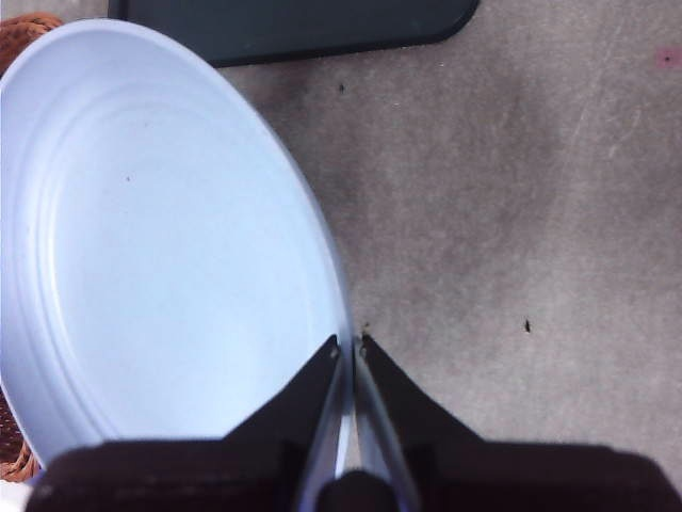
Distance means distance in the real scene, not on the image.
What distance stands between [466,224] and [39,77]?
7.71 inches

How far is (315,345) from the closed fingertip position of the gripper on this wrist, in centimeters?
4.0

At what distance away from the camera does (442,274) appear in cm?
25.4

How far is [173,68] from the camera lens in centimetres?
15.9

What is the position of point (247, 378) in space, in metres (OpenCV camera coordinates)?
(-0.039, 0.047, 0.183)

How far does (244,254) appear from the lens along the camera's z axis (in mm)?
175

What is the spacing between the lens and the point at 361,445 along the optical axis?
11.7cm

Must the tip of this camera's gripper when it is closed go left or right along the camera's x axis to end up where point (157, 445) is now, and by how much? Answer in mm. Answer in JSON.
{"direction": "left", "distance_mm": 24}

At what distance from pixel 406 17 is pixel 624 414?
0.224 m

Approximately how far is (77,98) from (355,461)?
8.27 inches

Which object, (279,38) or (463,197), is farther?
(279,38)

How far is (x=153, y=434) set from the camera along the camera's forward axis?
0.688 ft

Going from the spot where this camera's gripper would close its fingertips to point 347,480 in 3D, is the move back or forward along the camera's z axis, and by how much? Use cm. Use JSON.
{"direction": "back", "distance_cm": 5.6}

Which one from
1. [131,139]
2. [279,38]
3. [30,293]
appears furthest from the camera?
[279,38]

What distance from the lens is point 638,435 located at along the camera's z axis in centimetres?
21.5

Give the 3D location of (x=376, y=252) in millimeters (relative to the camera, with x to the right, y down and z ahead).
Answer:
(15, -1, 270)

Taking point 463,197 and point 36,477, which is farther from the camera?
point 36,477

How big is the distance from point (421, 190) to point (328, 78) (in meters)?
0.090

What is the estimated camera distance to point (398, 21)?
26.2cm

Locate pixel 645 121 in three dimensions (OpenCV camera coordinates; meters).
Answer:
(0.134, -0.060, 0.218)

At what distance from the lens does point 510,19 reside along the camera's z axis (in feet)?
0.798

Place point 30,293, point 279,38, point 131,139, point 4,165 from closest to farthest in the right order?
point 131,139, point 4,165, point 30,293, point 279,38

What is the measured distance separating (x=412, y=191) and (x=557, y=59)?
0.094m

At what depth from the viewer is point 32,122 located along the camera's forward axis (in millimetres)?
194

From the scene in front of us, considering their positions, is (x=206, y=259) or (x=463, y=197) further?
(x=463, y=197)

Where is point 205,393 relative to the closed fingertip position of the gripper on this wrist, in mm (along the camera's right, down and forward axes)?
(-60, 27, 73)

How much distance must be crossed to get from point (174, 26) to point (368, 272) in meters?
0.218
